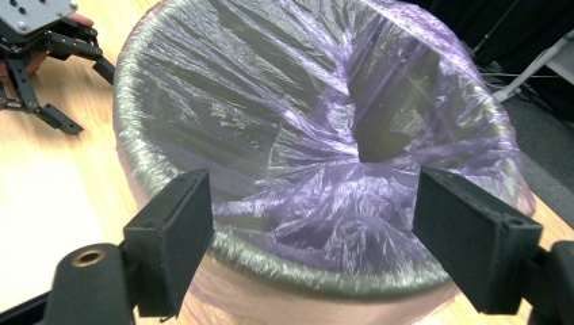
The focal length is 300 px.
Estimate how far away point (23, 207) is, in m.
0.279
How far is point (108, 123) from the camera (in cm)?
34.8
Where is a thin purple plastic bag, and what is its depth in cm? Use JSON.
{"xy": [312, 96], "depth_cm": 20.0}
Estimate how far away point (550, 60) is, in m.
1.486
